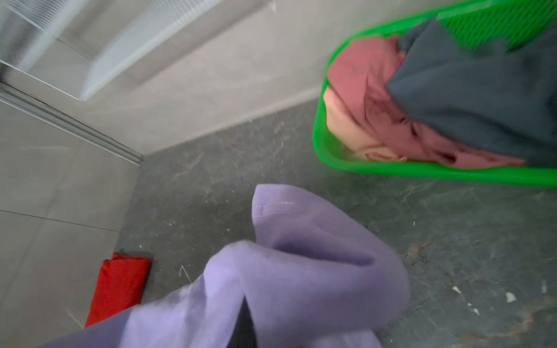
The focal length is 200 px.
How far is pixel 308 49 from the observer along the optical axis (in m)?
0.413

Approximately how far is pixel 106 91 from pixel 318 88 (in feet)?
1.913

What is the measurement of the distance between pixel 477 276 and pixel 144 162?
3.049ft

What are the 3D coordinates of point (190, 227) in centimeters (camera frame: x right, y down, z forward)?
(-20.3, 13.3, 52.1)

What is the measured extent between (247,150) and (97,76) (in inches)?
13.30

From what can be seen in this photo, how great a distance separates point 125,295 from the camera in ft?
1.669

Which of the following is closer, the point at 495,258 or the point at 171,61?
the point at 495,258

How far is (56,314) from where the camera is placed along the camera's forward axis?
576 mm

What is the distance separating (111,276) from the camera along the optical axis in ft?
1.816

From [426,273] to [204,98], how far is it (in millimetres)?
584

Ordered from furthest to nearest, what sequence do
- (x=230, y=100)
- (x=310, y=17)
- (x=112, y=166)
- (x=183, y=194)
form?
(x=112, y=166) → (x=183, y=194) → (x=230, y=100) → (x=310, y=17)

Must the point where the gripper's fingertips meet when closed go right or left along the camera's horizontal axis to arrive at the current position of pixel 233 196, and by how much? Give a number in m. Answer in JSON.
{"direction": "left", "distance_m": 0.083}

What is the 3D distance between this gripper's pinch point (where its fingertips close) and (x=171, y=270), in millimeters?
501

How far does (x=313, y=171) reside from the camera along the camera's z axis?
16.20 inches

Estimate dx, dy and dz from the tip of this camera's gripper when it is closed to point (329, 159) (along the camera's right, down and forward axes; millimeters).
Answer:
(99, -71, 207)

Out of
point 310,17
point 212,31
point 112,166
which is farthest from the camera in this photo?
point 112,166

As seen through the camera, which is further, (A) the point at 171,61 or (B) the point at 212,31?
(A) the point at 171,61

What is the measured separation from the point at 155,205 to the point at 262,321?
26.26 inches

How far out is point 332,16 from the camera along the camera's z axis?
359 mm

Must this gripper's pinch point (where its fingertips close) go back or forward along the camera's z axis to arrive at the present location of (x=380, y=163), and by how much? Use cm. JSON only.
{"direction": "forward", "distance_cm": 17.4}

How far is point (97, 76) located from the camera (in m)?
0.382

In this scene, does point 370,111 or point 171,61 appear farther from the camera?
point 171,61

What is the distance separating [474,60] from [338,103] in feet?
0.519

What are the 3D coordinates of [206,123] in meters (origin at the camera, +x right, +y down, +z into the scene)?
(-0.193, -0.154, 0.631)

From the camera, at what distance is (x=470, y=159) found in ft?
0.680

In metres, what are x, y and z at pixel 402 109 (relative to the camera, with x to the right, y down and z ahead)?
(0.193, -0.086, 0.278)

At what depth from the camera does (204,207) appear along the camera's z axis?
52.2 centimetres
